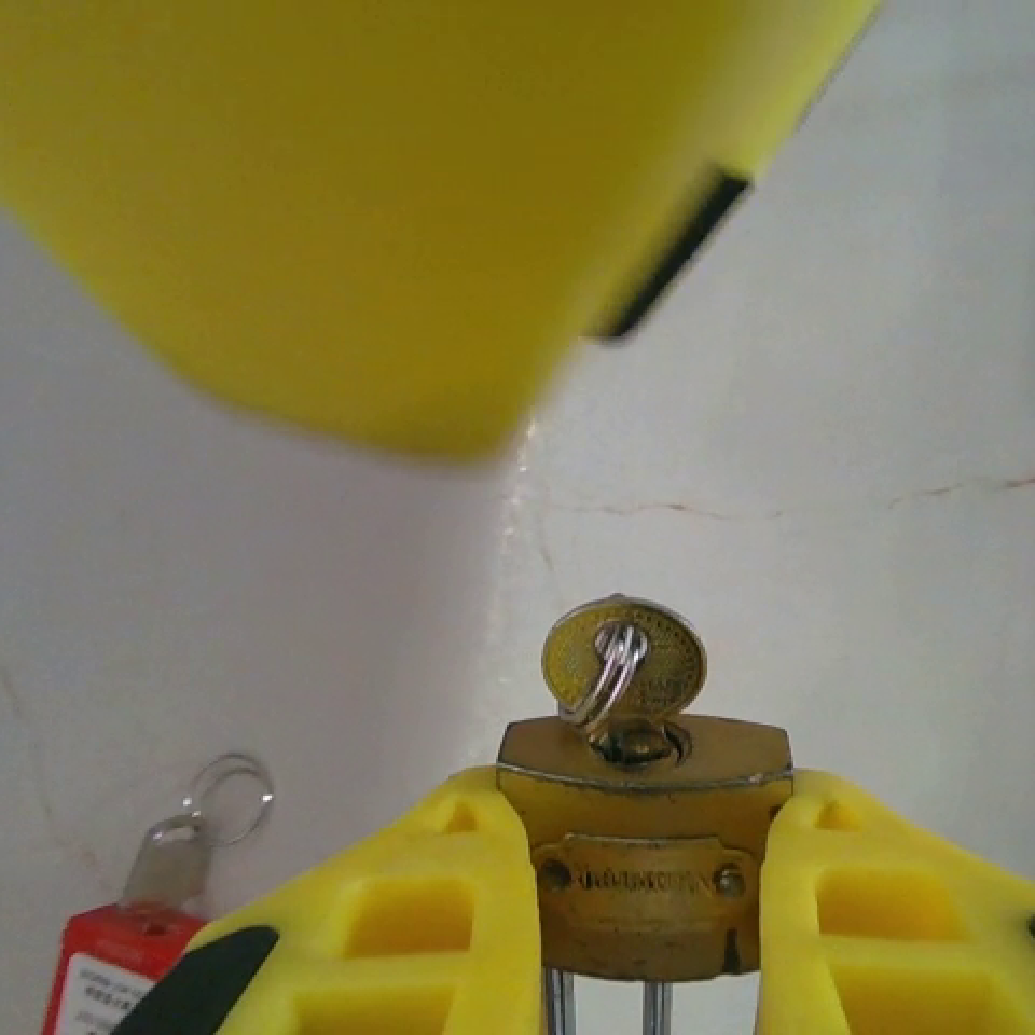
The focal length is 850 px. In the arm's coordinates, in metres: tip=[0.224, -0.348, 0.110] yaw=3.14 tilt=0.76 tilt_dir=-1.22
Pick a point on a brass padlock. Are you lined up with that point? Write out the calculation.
Brass padlock: at (643, 863)
Spot straight below the gripper: (653, 831)
Offset right in the picture ≈ 0.003 m
Offset up in the picture ≈ -0.002 m
Picture right, in the arm's axes = (cos(yaw), sin(yaw)) = (cos(3.14), sin(3.14)) = (-1.000, 0.002)
Picture up, in the arm's axes = (-sin(yaw), cos(yaw)) = (-0.002, -1.000)
Move = offset right × picture right + offset up × picture up = 0.003 × (-1.000, 0.002) + (-0.002) × (-0.002, -1.000) = (-0.003, 0.002) m
New position = tip + move = (0.224, -0.348) + (-0.003, 0.002) = (0.221, -0.346) m
Distance to move = √((-0.003)² + 0.002²) = 0.004 m
Lined up (within 0.02 m)? 0.004 < 0.02, so yes
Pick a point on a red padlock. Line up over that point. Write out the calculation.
Red padlock: at (128, 975)
Spot straight below the gripper: (653, 831)
Offset right in the picture ≈ -0.152 m
Offset up in the picture ≈ -0.043 m
Picture right, in the arm's axes = (cos(yaw), sin(yaw)) = (cos(3.14), sin(3.14)) = (-1.000, 0.002)
Picture up, in the arm's axes = (-sin(yaw), cos(yaw)) = (-0.002, -1.000)
Move = offset right × picture right + offset up × picture up = -0.152 × (-1.000, 0.002) + (-0.043) × (-0.002, -1.000) = (0.152, 0.043) m
New position = tip + move = (0.224, -0.348) + (0.152, 0.043) = (0.376, -0.305) m
Distance to move = √(0.152² + 0.043²) = 0.158 m
Lined up before moving (within 0.02 m)? 0.158 ≥ 0.02, so no
